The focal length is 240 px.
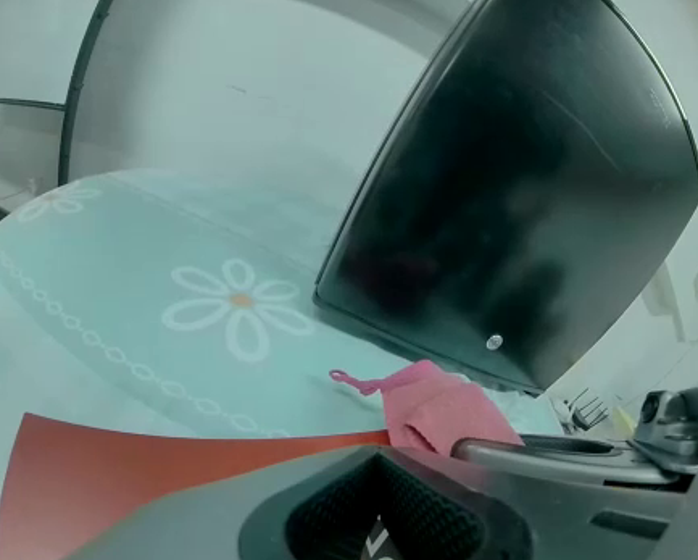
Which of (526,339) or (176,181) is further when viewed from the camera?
(176,181)

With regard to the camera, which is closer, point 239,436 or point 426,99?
point 239,436

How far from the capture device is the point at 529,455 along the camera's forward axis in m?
0.070

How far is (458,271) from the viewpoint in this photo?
0.223 m

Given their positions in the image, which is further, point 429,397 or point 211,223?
point 211,223

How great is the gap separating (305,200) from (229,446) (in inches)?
27.13

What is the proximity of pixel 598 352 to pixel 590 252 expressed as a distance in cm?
164.2

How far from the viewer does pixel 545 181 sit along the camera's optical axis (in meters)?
0.178

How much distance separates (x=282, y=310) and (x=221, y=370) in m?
0.102

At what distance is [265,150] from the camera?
74.6 cm

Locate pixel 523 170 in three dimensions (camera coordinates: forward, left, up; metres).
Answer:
(0.178, -0.148, 0.103)

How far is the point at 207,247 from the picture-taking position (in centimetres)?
30.2

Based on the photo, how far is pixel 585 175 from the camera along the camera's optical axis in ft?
0.546

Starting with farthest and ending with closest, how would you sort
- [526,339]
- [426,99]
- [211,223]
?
[211,223] → [526,339] → [426,99]

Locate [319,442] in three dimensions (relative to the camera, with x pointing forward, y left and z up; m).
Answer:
(0.117, 0.018, -0.090)

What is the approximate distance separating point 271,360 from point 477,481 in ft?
0.598

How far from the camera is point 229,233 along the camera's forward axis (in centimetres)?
35.9

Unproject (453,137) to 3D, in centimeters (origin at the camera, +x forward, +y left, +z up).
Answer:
(17.8, -8.1, 11.9)

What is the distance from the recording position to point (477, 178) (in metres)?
0.188

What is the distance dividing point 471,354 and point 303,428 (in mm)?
214

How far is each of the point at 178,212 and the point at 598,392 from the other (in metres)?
2.536

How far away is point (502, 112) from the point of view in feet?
0.531

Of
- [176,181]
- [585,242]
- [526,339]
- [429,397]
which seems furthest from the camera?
[176,181]
